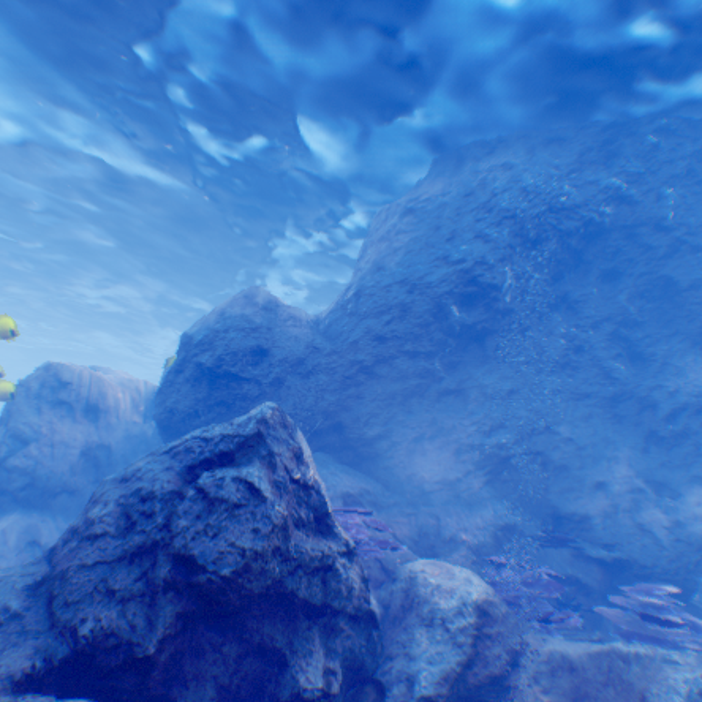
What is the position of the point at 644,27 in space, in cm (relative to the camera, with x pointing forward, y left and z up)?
(986, -509, 570)

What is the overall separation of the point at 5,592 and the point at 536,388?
32.7 feet

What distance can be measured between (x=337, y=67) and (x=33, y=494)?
11609mm

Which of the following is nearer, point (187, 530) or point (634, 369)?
point (187, 530)

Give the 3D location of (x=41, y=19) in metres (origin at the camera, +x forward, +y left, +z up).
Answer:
(9.88, 6.35, 6.77)

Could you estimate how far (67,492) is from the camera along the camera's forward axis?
1120cm

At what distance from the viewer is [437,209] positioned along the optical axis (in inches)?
469

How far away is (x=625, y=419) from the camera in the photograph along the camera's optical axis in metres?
11.5

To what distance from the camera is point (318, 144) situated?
13.4 meters

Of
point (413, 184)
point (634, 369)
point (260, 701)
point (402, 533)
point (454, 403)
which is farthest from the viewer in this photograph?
point (413, 184)

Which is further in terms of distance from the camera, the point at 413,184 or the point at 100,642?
the point at 413,184

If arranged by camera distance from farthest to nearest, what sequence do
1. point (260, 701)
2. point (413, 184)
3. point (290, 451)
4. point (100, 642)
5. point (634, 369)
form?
point (413, 184) > point (634, 369) > point (290, 451) > point (260, 701) > point (100, 642)

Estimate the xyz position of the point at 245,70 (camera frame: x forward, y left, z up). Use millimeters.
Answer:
(11023, 2346, 6097)

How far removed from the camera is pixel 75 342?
3916cm

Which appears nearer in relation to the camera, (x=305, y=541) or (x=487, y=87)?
(x=305, y=541)

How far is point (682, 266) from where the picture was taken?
11893 millimetres

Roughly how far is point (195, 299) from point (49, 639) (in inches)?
914

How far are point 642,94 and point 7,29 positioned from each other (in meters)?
13.3

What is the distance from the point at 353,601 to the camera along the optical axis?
18.9ft

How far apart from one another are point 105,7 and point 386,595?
11730mm

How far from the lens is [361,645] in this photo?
5.85 metres

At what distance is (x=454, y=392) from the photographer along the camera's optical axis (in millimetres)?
11121

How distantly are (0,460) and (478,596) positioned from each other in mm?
10575
